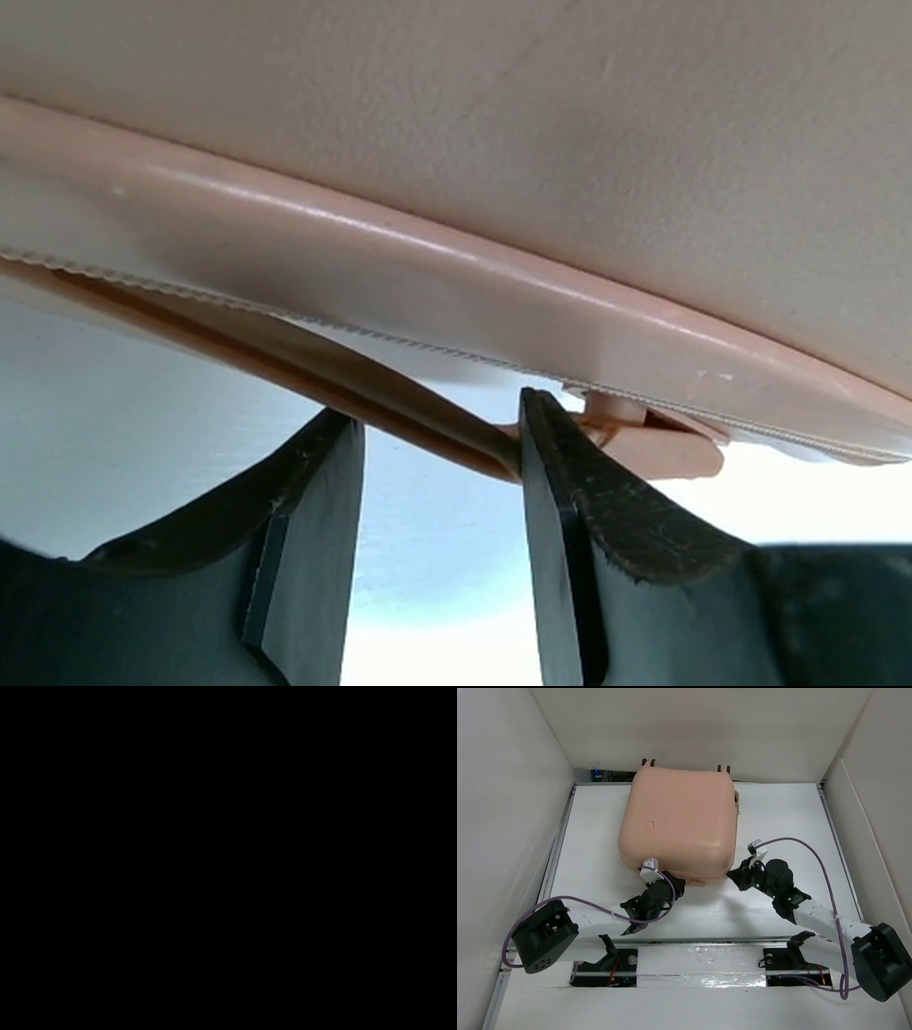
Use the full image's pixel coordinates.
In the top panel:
Please give distance of the point at column 330, row 675 from the point at column 575, row 102.
[A] 9 cm
[B] 5 cm
=> A
Could you check if the point at column 605, row 487 is closer to the camera than 14 cm?
[A] No
[B] Yes
=> B
Estimate the true distance between the point at column 877, row 368 and the point at column 447, row 613.
[A] 14 cm
[B] 23 cm
=> A
Between the point at column 575, row 102 and the point at column 91, row 482, which is nearer the lens?
[A] the point at column 575, row 102
[B] the point at column 91, row 482
=> A
